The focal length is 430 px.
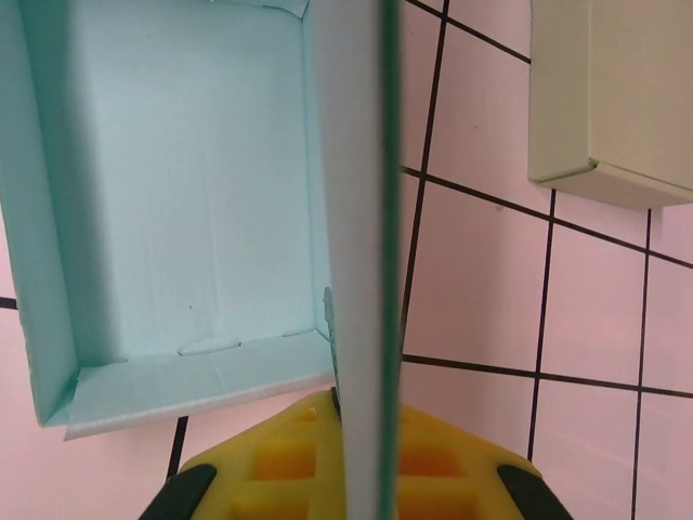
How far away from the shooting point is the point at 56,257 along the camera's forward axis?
16.1 centimetres

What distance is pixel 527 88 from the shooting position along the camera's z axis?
0.276 meters

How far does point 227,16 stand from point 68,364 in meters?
0.155

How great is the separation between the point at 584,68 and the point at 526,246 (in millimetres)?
106

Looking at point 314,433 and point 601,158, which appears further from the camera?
point 601,158

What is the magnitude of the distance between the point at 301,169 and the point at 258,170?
0.065 ft

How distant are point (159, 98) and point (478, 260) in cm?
18.3

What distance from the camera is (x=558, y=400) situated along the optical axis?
0.267m

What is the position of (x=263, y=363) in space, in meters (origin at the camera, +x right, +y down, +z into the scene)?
(-0.035, 0.042, 0.180)

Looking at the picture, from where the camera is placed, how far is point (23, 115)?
0.500 feet

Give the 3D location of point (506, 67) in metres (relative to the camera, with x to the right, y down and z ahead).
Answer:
(0.101, -0.125, 0.269)

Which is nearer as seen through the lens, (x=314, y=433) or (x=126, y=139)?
(x=314, y=433)

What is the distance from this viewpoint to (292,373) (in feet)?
0.577

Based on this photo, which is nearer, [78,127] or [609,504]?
[78,127]

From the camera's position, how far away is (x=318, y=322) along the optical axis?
20.1cm

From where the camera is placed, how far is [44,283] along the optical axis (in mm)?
153

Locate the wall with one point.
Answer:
(368, 217)

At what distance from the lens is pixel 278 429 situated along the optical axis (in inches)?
2.95
